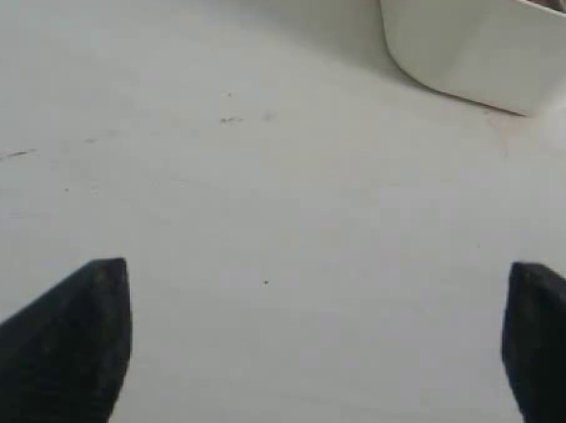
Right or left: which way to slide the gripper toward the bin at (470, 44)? Right!
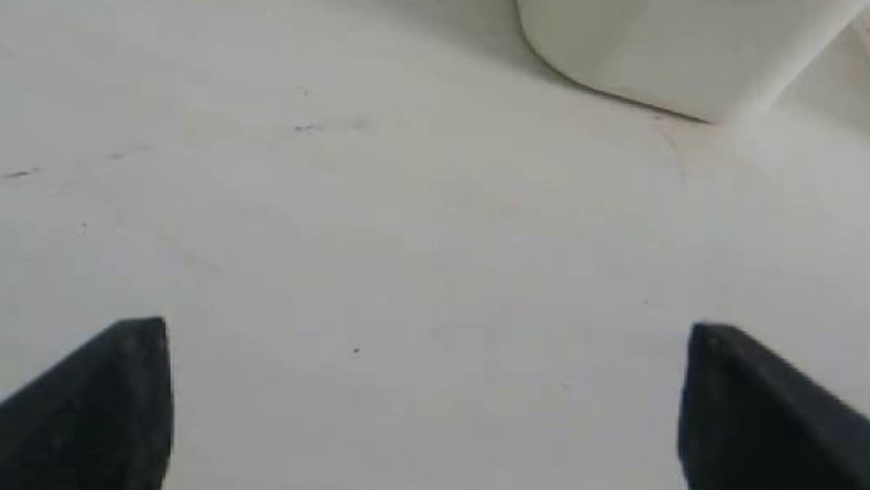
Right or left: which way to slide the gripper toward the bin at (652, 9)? Right!
